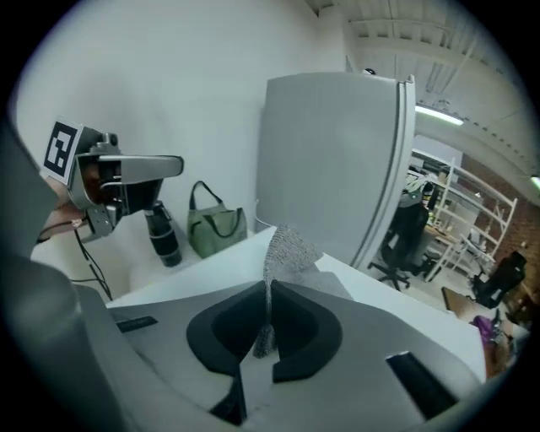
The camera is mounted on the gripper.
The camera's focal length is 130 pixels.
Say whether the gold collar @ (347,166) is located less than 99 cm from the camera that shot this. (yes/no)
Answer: No gold collar in this image
distance from pixel (206,110) to pixel (337,181) in centimeters?
Answer: 60.4
